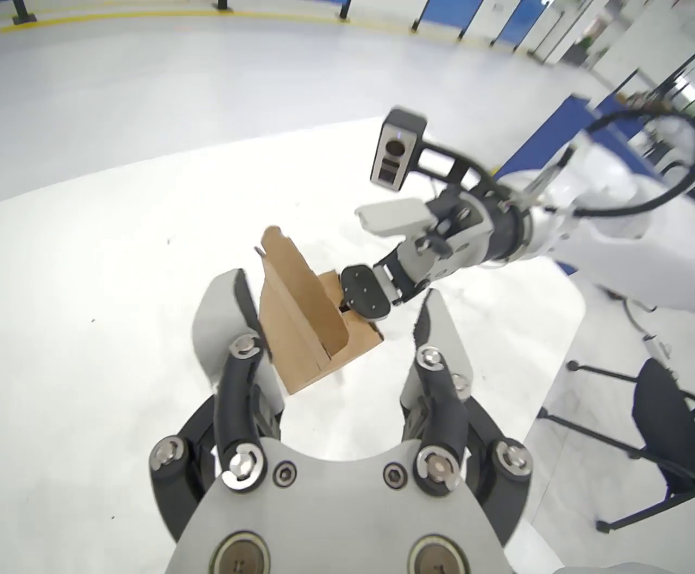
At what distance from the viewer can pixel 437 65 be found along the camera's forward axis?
2.951m

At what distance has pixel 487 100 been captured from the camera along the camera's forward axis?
2.984 m

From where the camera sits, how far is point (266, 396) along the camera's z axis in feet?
0.282

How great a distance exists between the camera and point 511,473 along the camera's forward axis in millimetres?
69

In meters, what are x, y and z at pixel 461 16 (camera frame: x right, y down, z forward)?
(1.799, -4.055, 3.456)

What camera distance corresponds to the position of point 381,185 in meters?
0.259

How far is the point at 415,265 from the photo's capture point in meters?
0.215

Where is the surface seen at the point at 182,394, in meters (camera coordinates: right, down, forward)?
(-0.145, 0.093, 0.235)

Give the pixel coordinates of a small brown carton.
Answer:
(304, 320)

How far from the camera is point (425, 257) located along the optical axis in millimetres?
200

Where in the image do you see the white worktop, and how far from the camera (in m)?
[108, 272], 0.259 m

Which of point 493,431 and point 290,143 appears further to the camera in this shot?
point 290,143

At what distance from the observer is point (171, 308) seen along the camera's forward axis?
0.265 meters

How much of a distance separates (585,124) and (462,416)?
1445 millimetres

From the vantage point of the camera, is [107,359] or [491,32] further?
[491,32]

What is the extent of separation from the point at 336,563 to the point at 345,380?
251mm

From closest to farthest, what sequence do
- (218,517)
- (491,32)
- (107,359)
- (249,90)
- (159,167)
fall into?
(218,517), (107,359), (159,167), (249,90), (491,32)

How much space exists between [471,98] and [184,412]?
387.4 centimetres

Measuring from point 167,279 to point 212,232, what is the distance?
7.9 cm
